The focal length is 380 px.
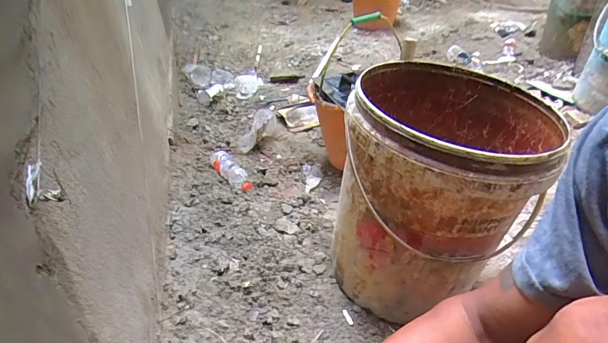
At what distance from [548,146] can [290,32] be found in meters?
1.551

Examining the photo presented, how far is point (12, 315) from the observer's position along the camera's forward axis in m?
0.243

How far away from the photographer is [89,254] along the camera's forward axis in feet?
1.240

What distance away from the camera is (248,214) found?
2.717 ft

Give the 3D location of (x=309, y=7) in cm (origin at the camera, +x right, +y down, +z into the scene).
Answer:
(3.3, -92.2, 213.9)

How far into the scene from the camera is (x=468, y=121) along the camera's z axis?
0.688 m

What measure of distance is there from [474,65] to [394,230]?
1199 millimetres

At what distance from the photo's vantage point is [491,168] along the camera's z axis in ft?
1.453

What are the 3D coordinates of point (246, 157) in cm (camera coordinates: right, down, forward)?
(-17.1, -4.3, 112.7)

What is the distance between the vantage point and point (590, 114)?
1123 mm

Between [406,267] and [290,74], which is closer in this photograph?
[406,267]

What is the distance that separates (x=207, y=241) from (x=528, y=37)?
1662 mm

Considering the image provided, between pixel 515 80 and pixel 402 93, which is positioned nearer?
pixel 402 93

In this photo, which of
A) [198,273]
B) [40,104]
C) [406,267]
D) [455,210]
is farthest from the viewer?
[198,273]

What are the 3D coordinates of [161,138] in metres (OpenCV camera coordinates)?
(-0.335, -0.077, 0.898)

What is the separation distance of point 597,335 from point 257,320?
48.4 centimetres

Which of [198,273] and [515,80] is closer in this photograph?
[198,273]

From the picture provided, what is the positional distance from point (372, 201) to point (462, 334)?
22.1cm

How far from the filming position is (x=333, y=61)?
5.018 feet

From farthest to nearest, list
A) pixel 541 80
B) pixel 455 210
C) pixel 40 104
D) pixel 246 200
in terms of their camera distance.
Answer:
1. pixel 541 80
2. pixel 246 200
3. pixel 455 210
4. pixel 40 104

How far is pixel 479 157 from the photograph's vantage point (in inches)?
17.15

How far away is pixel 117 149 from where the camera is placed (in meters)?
0.537

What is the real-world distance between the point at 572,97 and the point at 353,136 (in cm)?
104.9
